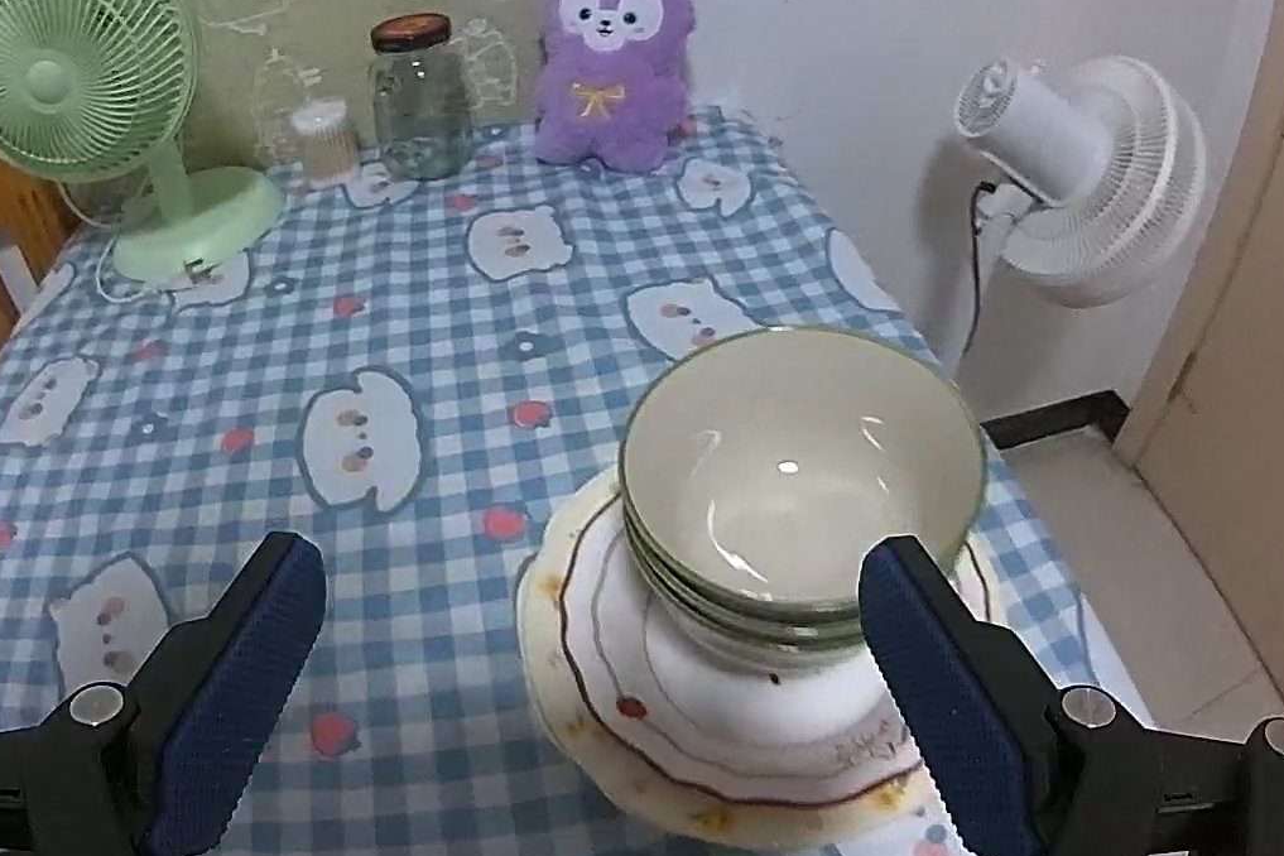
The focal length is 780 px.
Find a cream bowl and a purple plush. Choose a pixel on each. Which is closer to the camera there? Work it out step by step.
Cream bowl: pixel (774, 452), depth ≈ 29.4 cm
Purple plush: pixel (612, 19), depth ≈ 62.4 cm
Depths: 29.4 < 62.4
Closer: cream bowl
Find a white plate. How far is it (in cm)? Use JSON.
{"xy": [697, 749], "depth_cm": 25.3}
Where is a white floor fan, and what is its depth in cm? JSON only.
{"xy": [1097, 150], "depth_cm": 65.7}
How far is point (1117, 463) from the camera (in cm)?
126.3
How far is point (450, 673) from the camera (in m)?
0.33
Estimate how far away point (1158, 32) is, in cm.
80.5
